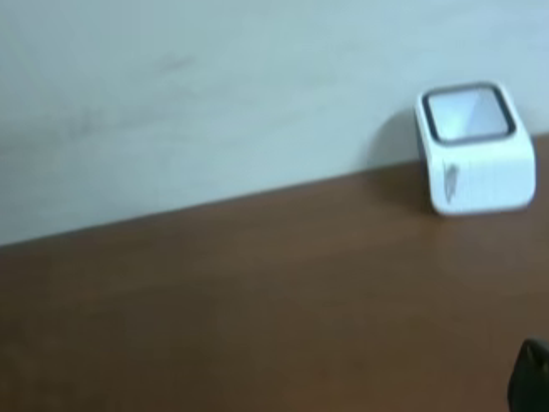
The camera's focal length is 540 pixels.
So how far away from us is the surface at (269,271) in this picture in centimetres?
50.3

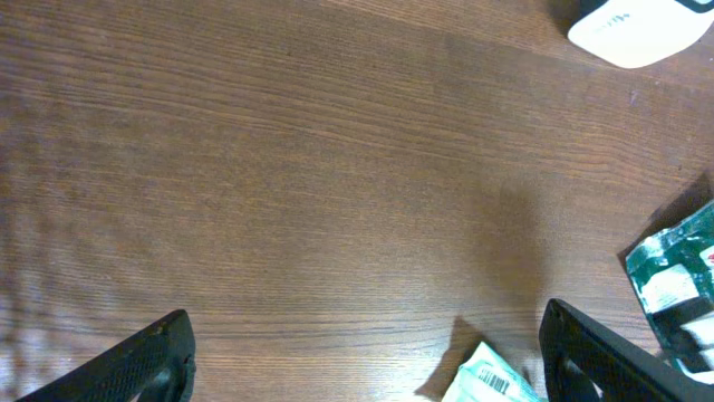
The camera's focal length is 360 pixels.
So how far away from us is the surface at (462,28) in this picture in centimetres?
30.6

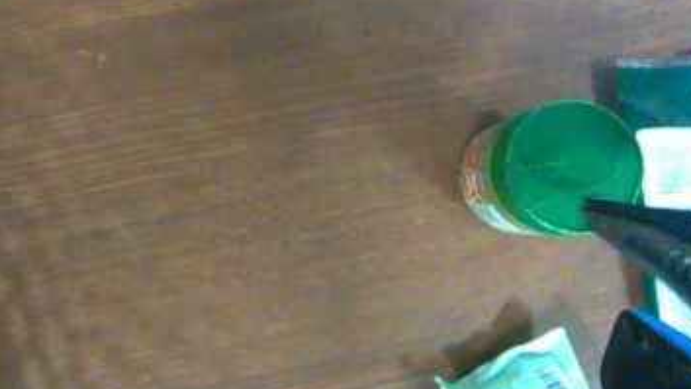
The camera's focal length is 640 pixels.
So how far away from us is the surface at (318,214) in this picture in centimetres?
39.5

